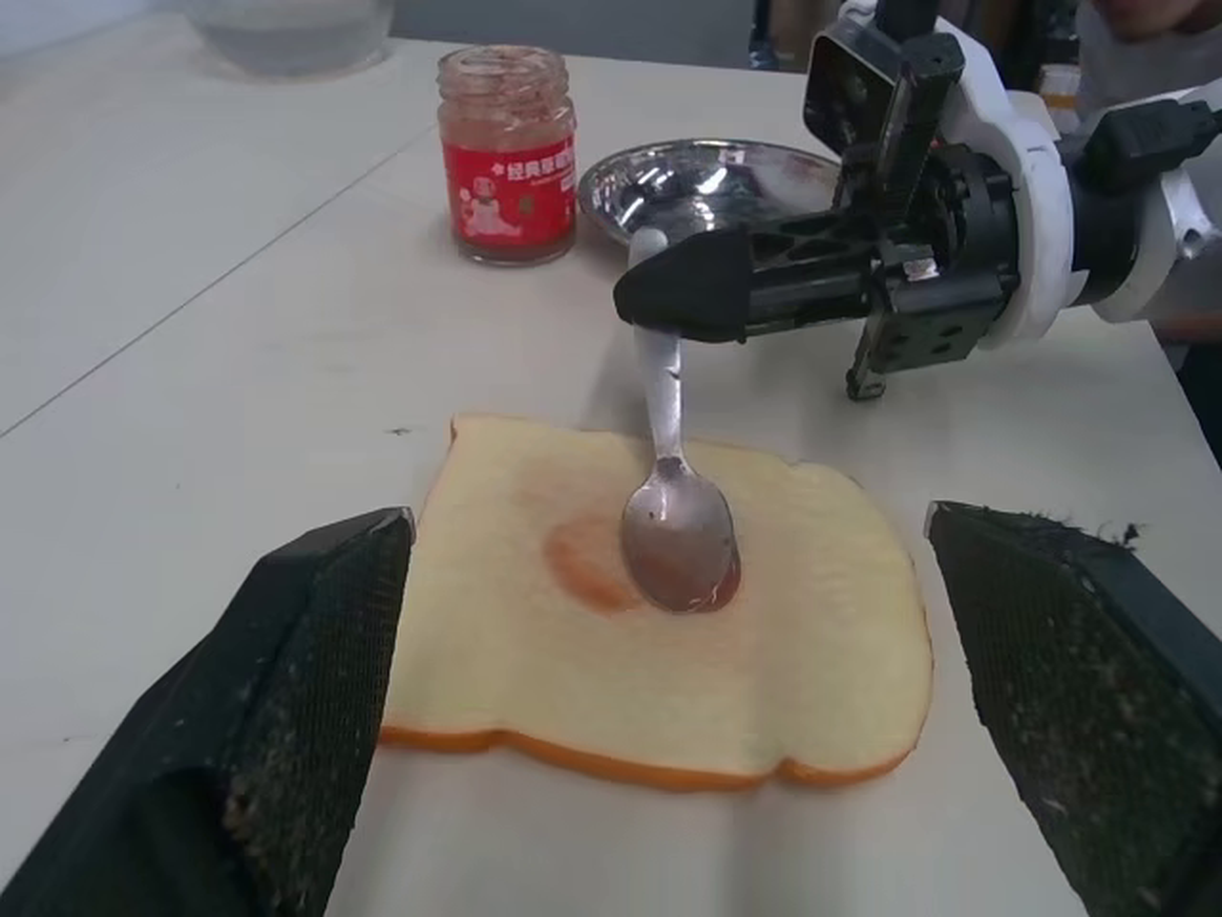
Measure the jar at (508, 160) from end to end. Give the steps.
Physical size ~ 9.0 cm
Edges: (504, 45), (512, 263)
Apparent size = sqrt((512 - 504)**2 + (263 - 45)**2) = 218 px
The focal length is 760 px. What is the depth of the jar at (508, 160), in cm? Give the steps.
Depth = focal length * physical size / apparent size = 760 * 9.0 / 218 = 31.4 cm
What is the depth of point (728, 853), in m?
0.154
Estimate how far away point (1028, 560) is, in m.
0.079
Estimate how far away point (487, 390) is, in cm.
27.3
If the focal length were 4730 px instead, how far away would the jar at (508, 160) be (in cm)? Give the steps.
Depth = focal length * physical size / apparent size = 4730 * 9.0 / 218 = 195.3 cm
